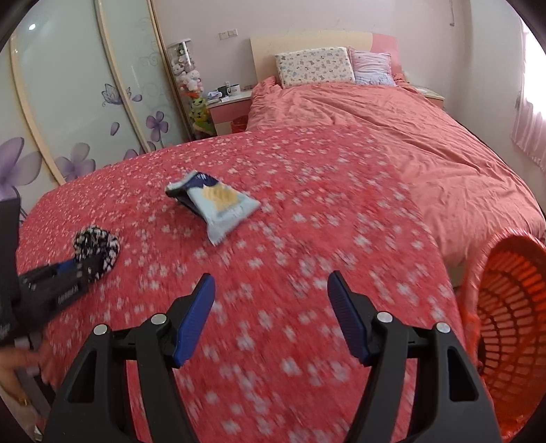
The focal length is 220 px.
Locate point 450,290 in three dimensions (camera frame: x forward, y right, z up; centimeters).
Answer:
(12.3, 14.3, -5.6)

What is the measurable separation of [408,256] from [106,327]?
20.5 centimetres

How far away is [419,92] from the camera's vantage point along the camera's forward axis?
1.307 metres

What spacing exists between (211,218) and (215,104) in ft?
5.946

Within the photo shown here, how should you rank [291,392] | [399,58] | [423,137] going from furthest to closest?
[399,58], [423,137], [291,392]

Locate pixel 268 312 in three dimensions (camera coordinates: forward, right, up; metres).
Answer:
(0.143, -0.003, -0.064)

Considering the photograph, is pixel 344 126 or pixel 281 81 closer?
pixel 344 126

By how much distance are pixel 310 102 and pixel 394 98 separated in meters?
0.665

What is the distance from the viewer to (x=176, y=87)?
5.513 feet

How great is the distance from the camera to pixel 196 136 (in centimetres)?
201.9

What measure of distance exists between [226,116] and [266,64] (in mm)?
613

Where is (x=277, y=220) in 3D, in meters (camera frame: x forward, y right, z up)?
(0.203, 0.005, 0.001)

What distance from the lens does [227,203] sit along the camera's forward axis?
0.199 meters

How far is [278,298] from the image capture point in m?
0.149

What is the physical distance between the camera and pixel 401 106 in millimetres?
1085

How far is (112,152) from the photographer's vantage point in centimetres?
105.7

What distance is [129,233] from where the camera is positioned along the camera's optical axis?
22.4 centimetres

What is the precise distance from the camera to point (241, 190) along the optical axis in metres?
0.243

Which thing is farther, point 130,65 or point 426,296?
point 130,65

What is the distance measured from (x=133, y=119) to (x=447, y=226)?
1822 mm

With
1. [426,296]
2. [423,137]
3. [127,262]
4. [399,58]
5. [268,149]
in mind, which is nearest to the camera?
[426,296]

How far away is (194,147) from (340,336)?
367 mm
